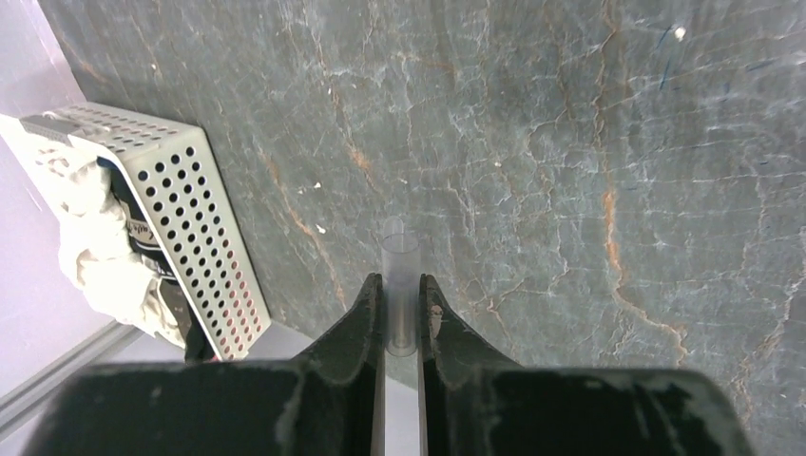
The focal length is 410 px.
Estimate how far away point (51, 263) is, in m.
0.49
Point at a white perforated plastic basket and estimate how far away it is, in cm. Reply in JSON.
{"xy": [158, 147], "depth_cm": 33.4}
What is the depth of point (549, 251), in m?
0.26
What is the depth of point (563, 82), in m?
0.20
